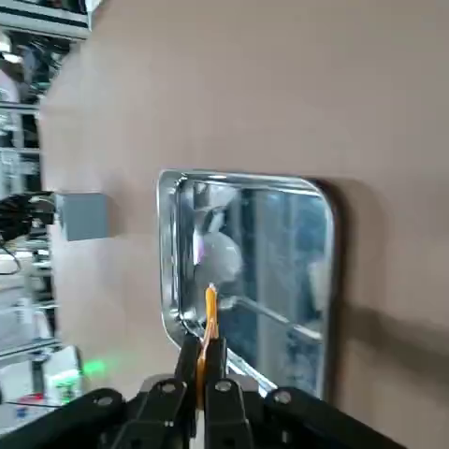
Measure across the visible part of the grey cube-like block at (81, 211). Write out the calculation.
Physical size ≈ 8.9 cm
Edge pixels: (81, 193), (83, 238)
Size in pixels = √((83 − 81)² + (238 − 193)²) = 45 px
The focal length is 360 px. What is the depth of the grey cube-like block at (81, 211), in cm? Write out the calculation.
Distance from the camera = focal length × physical size ÷ size in pixels = 360 × 8.9 ÷ 45 = 71.2 cm
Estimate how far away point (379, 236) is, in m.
0.206
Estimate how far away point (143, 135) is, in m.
0.517
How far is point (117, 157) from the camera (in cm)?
64.4
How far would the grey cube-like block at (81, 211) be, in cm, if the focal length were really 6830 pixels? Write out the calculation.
Distance from the camera = focal length × physical size ÷ size in pixels = 6830 × 8.9 ÷ 45 = 1350.8 cm
